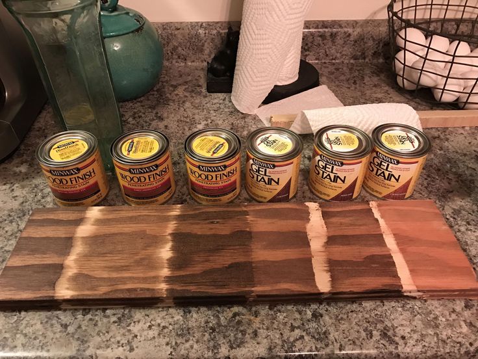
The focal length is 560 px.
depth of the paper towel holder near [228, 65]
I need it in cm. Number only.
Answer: 85.0
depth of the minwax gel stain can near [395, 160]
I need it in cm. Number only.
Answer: 64.2
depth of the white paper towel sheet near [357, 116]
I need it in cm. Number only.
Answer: 72.4
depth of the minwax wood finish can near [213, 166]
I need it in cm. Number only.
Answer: 63.4
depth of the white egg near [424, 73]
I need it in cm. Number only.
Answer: 79.5
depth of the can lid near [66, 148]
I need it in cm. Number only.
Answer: 64.9
